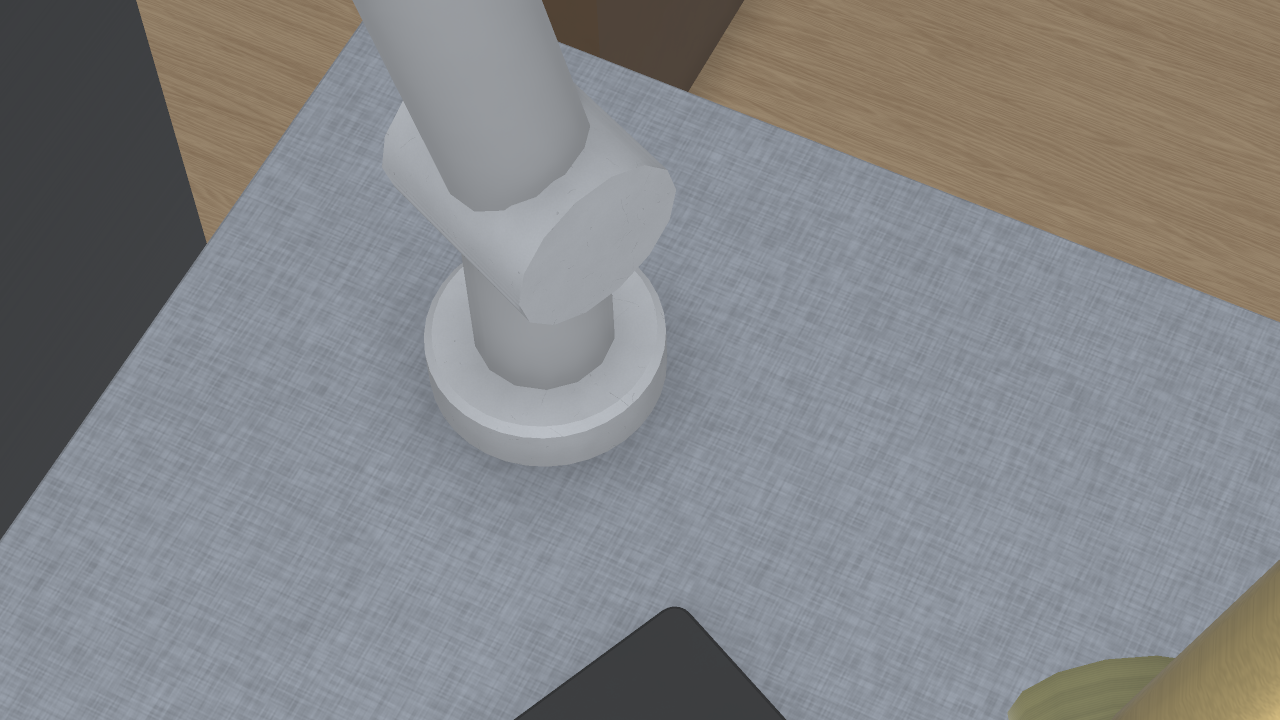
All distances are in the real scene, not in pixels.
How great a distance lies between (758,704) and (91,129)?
2.092 ft

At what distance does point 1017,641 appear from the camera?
4.086 feet

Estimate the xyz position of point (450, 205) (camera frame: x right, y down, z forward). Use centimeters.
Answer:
(-8.0, -6.6, 116.6)

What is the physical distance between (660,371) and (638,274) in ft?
0.164

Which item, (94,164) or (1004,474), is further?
(94,164)

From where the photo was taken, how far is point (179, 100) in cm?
255.7

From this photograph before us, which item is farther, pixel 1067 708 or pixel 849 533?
pixel 849 533

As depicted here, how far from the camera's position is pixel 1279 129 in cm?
250.6

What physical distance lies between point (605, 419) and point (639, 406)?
22 millimetres

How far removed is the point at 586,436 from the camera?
127.7cm

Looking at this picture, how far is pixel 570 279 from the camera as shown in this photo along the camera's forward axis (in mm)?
1176

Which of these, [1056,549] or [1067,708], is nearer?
[1067,708]

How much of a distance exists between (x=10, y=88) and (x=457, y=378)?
0.399 meters

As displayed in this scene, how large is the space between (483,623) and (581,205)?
0.737 feet

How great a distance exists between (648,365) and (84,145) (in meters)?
0.505

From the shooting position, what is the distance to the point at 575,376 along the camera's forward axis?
4.191 feet

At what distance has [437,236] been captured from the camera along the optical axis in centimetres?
136.9

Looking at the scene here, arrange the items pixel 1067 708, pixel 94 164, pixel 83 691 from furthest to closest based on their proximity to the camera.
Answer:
pixel 94 164
pixel 83 691
pixel 1067 708

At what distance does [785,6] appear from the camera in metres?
2.596

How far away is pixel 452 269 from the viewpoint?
1.359m

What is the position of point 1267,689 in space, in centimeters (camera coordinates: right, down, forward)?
(13.9, 7.3, 61.0)

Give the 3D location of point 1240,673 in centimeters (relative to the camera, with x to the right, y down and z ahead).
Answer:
(13.5, 7.1, 61.8)

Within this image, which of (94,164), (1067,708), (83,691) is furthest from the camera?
(94,164)
